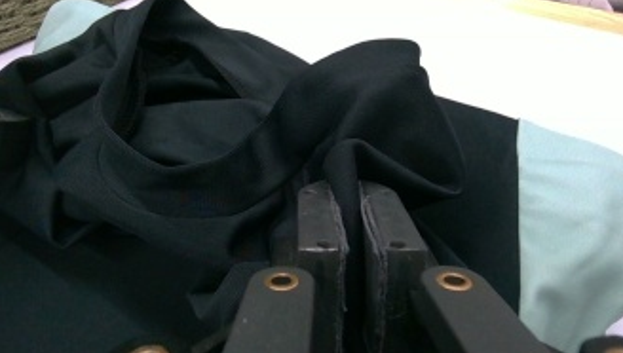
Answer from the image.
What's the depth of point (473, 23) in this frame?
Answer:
32.7 cm
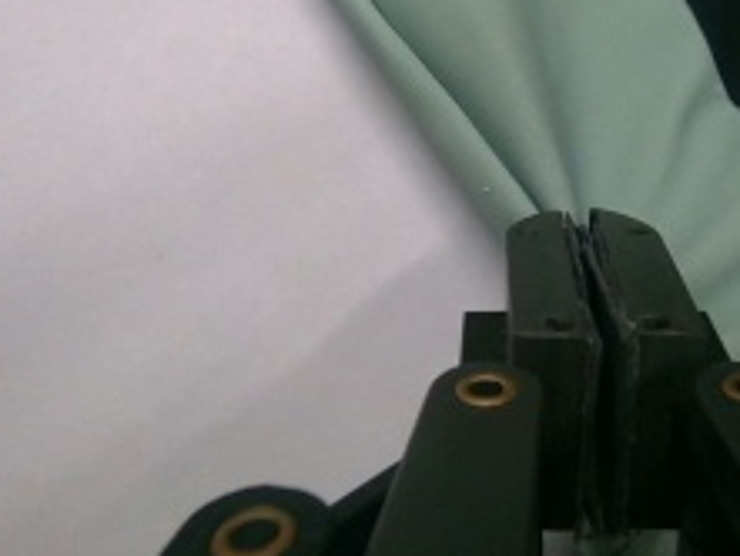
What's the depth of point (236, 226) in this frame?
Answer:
13.1 cm
